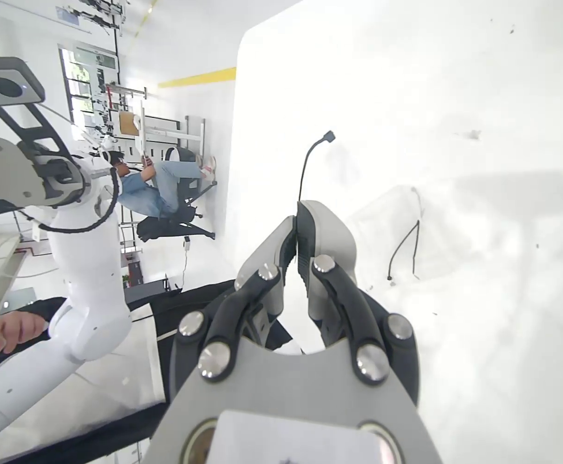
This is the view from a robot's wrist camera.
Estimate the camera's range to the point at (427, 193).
20.9 centimetres
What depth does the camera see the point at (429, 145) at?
19.9 centimetres
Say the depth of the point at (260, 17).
143.0 centimetres
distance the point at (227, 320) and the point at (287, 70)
43.3 centimetres
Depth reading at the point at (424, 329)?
23.4 centimetres
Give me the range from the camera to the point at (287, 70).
35.3 centimetres
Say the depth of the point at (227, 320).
7.0 centimetres
